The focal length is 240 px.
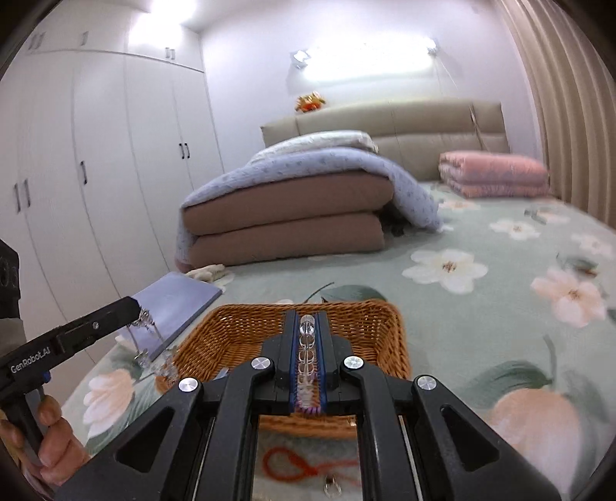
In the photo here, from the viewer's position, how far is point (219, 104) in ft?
5.578

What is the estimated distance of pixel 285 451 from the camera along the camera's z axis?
18.4 cm

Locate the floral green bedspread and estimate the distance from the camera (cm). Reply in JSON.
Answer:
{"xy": [481, 328], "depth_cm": 26.9}

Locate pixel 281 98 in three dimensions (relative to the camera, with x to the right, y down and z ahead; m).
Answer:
(-0.204, -1.278, 1.587)

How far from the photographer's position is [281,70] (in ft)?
4.856

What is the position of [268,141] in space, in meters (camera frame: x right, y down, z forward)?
(-0.288, -0.856, 1.594)

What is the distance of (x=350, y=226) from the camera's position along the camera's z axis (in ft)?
1.961

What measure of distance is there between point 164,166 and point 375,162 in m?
1.392

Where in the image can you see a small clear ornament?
[331,490]

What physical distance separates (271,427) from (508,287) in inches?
17.69

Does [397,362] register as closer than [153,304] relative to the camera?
Yes

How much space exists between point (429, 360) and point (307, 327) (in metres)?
0.234

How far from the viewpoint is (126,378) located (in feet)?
0.974

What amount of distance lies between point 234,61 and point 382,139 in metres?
1.499

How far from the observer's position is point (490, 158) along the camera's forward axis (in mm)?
820

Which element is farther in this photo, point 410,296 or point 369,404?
point 410,296

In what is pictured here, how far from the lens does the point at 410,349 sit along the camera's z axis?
0.929 ft

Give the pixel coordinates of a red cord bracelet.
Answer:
(287, 464)

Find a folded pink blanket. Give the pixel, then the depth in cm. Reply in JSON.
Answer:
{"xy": [497, 173], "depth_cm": 80.5}

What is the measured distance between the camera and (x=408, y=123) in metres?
1.309

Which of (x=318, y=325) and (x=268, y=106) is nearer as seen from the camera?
(x=318, y=325)
